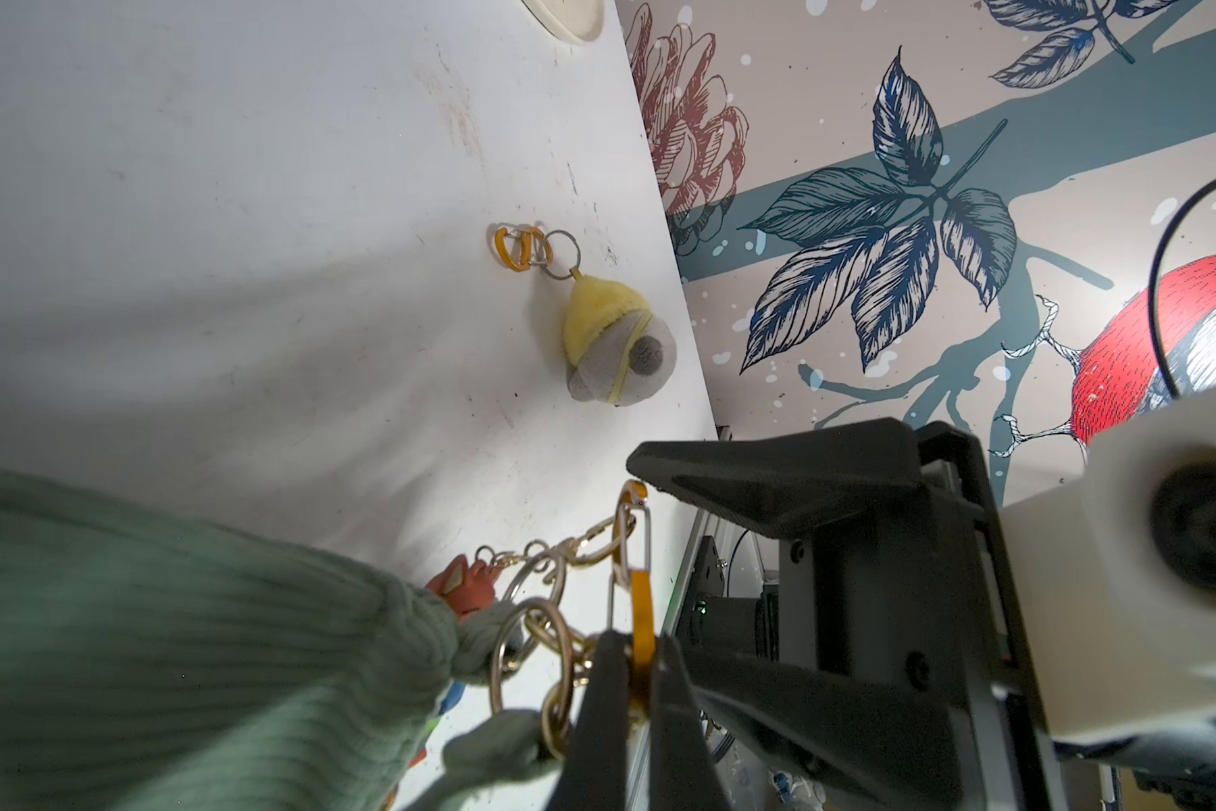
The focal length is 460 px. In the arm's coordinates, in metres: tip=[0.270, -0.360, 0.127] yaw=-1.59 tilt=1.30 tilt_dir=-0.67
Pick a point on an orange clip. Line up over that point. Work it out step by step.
Orange clip: pixel (640, 605)
Where the gripper would land: (303, 641)
Offset right in the picture: about 0.005 m
Offset up in the picture: about 0.009 m
Picture right, in the arm's axes = (cos(yaw), sin(yaw)) = (cos(-1.59), sin(-1.59)) = (-0.019, -1.000)
Picture up, in the arm's axes = (-sin(yaw), cos(yaw)) = (1.000, -0.019)
Move = offset right * picture right + offset up * picture up = 0.005 * (-0.019, -1.000) + 0.009 * (1.000, -0.019) = (0.009, -0.005) m
Target = tip + move = (0.270, -0.360) + (0.009, -0.005) = (0.279, -0.365) m
Length of the move = sqrt(0.009^2 + (-0.005)^2) = 0.010 m
Lined up before moving (within 0.02 m)? 0.010 < 0.02, so yes
